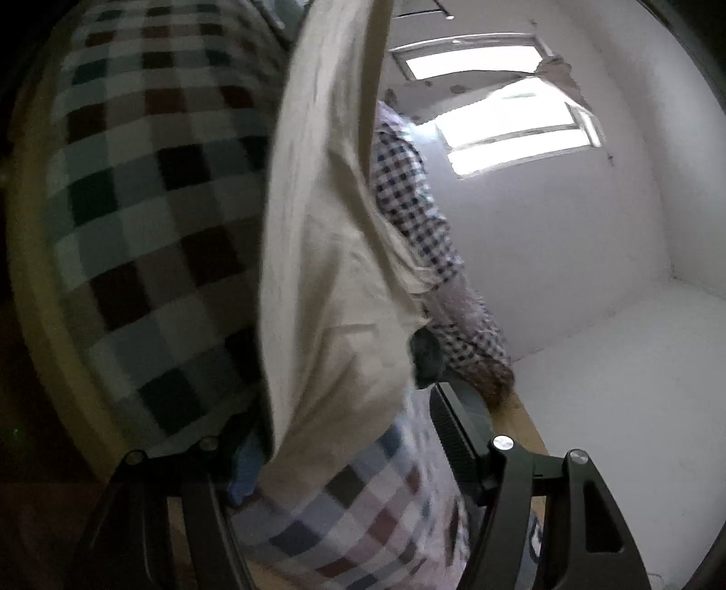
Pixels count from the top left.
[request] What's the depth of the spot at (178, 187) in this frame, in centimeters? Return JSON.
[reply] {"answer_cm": 10.1}
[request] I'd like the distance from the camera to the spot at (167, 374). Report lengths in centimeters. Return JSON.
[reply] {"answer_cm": 9.5}
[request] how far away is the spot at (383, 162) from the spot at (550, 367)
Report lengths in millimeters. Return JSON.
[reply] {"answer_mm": 1419}
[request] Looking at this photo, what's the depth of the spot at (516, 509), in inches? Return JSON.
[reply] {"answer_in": 1.9}
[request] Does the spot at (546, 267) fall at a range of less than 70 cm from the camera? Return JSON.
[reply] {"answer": false}
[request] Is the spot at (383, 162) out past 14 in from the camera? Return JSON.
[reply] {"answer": true}
